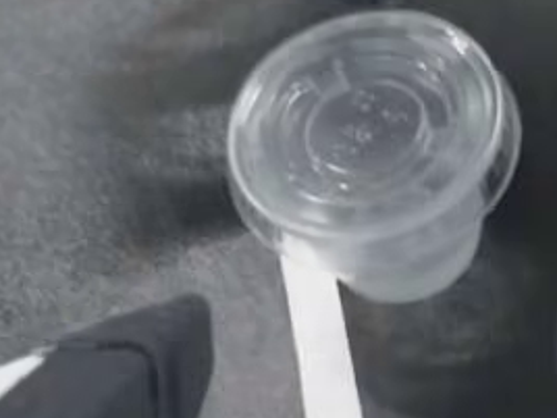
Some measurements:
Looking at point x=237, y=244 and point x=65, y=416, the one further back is point x=237, y=244.
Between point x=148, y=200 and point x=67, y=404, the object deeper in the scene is point x=148, y=200.
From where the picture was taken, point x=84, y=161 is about 10.3 inches away.
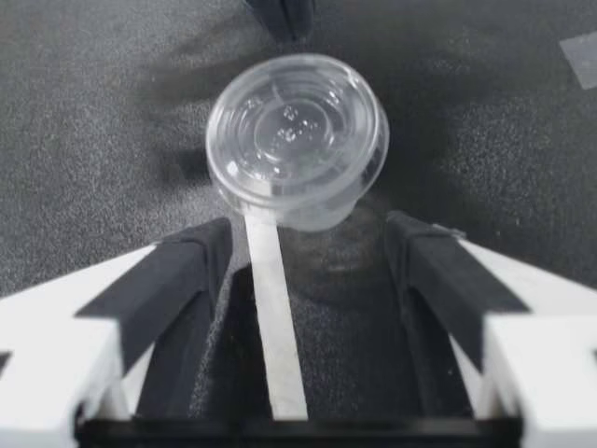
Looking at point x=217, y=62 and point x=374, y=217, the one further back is point x=217, y=62.
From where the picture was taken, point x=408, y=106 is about 7.2 inches away.
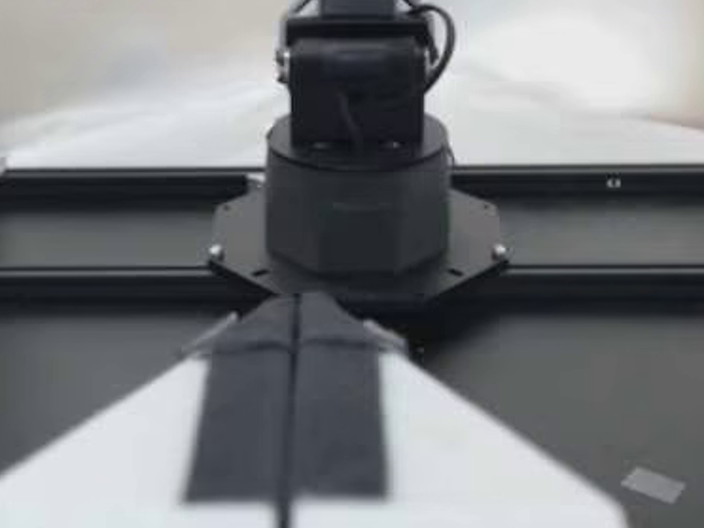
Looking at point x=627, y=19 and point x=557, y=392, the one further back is point x=627, y=19.
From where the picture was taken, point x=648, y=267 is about 32.6 inches away.
